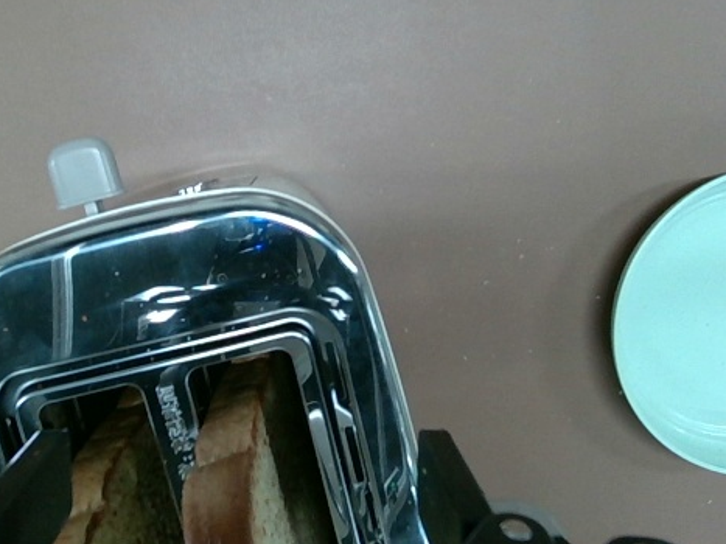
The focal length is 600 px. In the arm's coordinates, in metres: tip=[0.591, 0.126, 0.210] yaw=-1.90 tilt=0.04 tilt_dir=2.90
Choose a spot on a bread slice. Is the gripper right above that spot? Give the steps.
Bread slice: at (255, 519)
Spot straight below the gripper: (253, 372)
Gap right in the image ≈ 0.002 m
Gap up in the image ≈ -0.027 m
Image right, in the arm's axes = (cos(yaw), sin(yaw)) = (cos(-1.90), sin(-1.90)) = (-0.323, -0.946)
Image up, in the arm's axes = (-sin(yaw), cos(yaw)) = (0.946, -0.323)
Move = gap right * image right + gap up * image up = 0.002 * (-0.323, -0.946) + (-0.027) * (0.946, -0.323) = (-0.026, 0.007) m
Goal = tip + move = (0.591, 0.126) + (-0.026, 0.007) = (0.565, 0.133) m
Length of the move = sqrt((-0.026)^2 + 0.007^2) = 0.027 m
Lined up (within 0.02 m)? 0.027 >= 0.02, so no
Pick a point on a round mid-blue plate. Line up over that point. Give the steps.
Round mid-blue plate: at (694, 306)
Spot straight below the gripper: (253, 372)
Gap right in the image ≈ 0.274 m
Gap up in the image ≈ -0.031 m (measured in the arm's xy plane; from this camera angle, the point appears above the landing spot)
Image right, in the arm's axes = (cos(yaw), sin(yaw)) = (cos(-1.90), sin(-1.90)) = (-0.323, -0.946)
Image up, in the arm's axes = (-sin(yaw), cos(yaw)) = (0.946, -0.323)
Move = gap right * image right + gap up * image up = 0.274 * (-0.323, -0.946) + (-0.031) * (0.946, -0.323) = (-0.118, -0.249) m
Goal = tip + move = (0.591, 0.126) + (-0.118, -0.249) = (0.473, -0.123) m
Length of the move = sqrt((-0.118)^2 + (-0.249)^2) = 0.276 m
Already lined up (within 0.02 m)? 0.276 >= 0.02, so no
